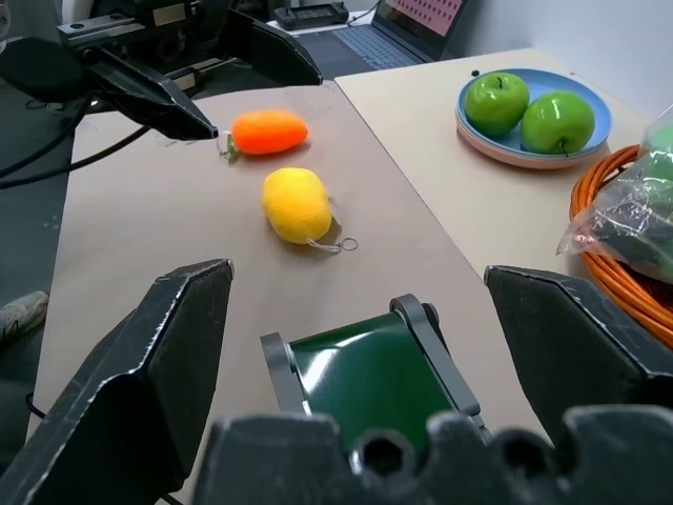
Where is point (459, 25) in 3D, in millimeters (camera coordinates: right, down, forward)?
(272, -482, 877)

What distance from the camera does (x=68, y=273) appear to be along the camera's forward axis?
0.397 metres

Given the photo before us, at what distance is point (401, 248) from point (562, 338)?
35.1 cm

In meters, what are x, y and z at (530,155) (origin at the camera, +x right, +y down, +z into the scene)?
(0.227, -0.110, 0.469)

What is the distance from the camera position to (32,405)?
309 mm

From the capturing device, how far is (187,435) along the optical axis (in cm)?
6.9

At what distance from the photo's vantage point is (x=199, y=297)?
77mm

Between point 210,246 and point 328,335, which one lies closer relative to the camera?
point 328,335

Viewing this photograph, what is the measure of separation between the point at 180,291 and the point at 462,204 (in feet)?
1.435

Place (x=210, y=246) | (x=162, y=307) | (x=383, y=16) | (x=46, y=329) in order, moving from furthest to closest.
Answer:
1. (x=383, y=16)
2. (x=210, y=246)
3. (x=46, y=329)
4. (x=162, y=307)

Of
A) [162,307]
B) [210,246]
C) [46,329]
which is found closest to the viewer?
[162,307]

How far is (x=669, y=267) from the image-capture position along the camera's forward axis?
1.001 feet

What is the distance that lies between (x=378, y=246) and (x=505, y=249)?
0.129 metres

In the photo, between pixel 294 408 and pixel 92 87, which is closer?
pixel 92 87

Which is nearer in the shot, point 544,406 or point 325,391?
point 544,406

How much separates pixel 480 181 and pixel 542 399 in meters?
0.449

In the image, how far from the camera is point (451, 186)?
1.608ft

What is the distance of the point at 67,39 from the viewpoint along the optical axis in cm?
18.0

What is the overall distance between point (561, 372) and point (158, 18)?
0.222 m

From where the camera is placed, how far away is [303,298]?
1.245ft

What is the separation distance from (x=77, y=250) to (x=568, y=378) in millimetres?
458

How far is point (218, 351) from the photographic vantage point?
0.091m

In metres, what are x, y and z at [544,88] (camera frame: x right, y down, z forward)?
(0.289, -0.221, 0.557)
